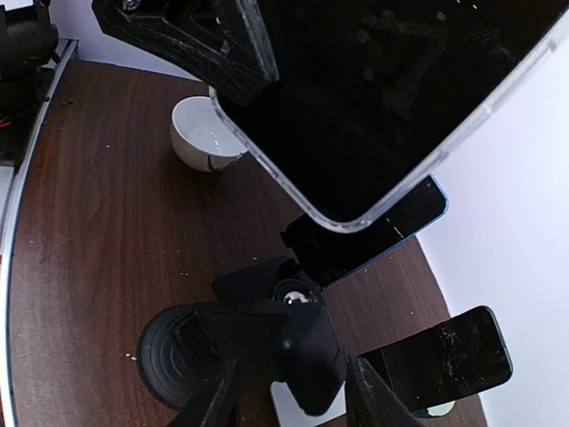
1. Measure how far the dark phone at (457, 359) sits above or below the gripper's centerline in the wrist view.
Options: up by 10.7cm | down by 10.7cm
down by 10.7cm
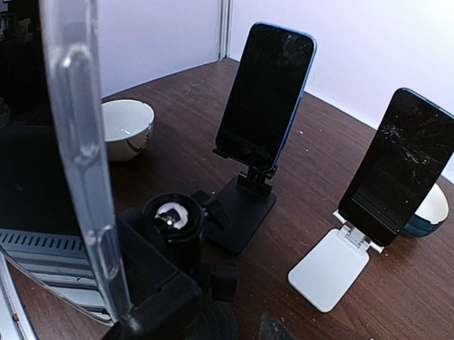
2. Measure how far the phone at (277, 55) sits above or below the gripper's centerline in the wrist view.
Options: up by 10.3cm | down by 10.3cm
up by 10.3cm
